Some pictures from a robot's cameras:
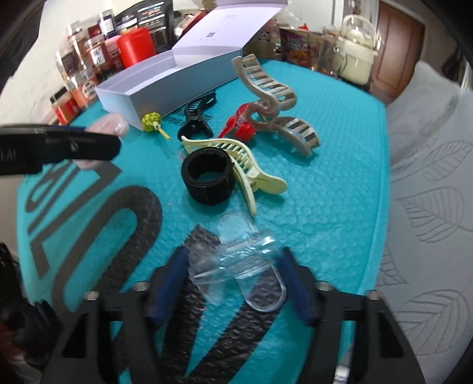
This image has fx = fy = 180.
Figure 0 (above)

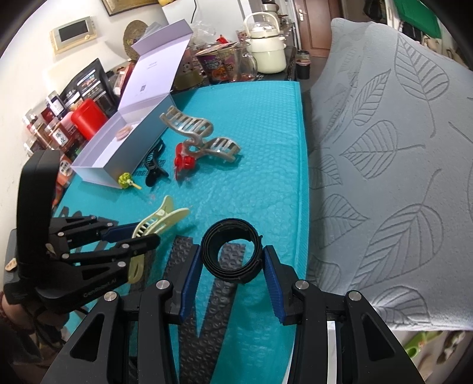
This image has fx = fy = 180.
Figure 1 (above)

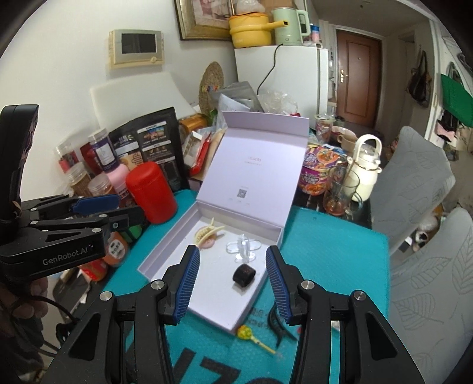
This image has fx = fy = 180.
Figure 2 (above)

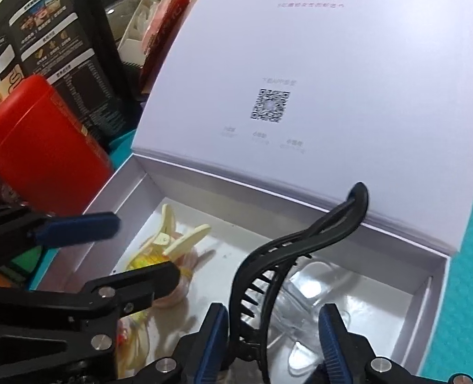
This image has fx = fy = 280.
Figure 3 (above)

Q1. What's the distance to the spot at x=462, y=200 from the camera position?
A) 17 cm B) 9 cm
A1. B) 9 cm

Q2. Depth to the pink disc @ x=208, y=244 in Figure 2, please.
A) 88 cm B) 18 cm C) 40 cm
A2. C) 40 cm

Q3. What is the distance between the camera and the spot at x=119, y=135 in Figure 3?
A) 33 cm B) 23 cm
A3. A) 33 cm

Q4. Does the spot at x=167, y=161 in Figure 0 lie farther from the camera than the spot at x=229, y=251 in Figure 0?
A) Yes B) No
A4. A) Yes

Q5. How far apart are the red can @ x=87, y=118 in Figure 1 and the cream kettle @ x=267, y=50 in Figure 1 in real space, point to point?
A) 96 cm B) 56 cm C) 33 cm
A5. B) 56 cm

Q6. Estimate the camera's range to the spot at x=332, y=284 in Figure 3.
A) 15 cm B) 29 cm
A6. A) 15 cm

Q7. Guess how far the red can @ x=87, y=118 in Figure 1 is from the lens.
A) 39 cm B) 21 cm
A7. A) 39 cm

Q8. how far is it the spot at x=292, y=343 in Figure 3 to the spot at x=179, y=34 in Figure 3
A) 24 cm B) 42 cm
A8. A) 24 cm

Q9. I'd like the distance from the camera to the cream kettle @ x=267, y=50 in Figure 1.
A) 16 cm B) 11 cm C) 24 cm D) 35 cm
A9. D) 35 cm

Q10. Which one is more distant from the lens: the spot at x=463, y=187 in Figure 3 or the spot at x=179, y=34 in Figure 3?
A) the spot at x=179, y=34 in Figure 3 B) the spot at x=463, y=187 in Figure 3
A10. A) the spot at x=179, y=34 in Figure 3

